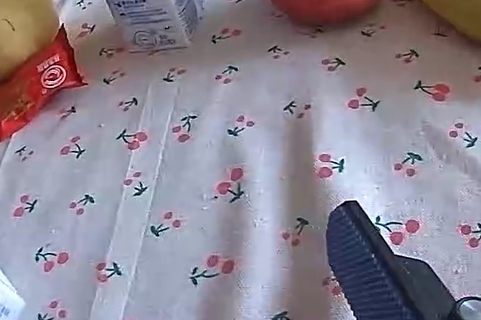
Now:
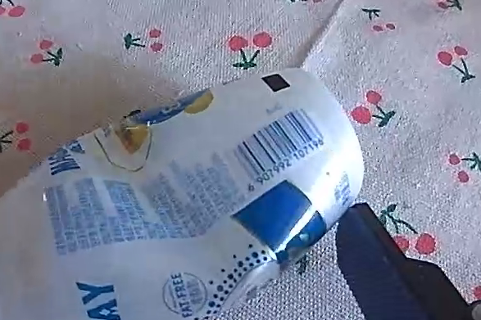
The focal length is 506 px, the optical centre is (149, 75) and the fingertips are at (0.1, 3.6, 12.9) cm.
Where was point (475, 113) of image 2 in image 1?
[87, 170]
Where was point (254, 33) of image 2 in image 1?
out of view
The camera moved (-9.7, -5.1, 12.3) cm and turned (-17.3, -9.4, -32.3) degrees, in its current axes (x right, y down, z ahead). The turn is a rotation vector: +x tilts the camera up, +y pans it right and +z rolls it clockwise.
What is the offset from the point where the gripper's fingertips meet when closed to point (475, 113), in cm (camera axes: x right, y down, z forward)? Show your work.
In image 1: (87, 170)
Lens distortion: too large to triangulate
Estimated depth: about 13.8 cm
Right of the camera: about 10.5 cm
Down from the camera: about 1.2 cm
From the fingertips = (right, down, depth) - fingertips = (10.5, 1.2, 13.8) - (0.1, 3.6, 12.9) = (10.4, -2.4, 0.9) cm
Would the fingertips close on that exact spot? no
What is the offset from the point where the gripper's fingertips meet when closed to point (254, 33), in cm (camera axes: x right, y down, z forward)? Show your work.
In image 1: out of view, so can't triangulate
Estimated depth: about 16.5 cm
Right of the camera = (x - centre x) * depth / focal length = (254 - 149) * 16.5 / 506 = 3.4 cm
Down from the camera = (y - centre y) * depth / focal length = (33 - 75) * 16.5 / 506 = -1.4 cm
From the fingertips = (right, down, depth) - fingertips = (3.4, -1.4, 16.5) - (0.1, 3.6, 12.9) = (3.3, -5.0, 3.6) cm
Would the fingertips close on that exact spot? no
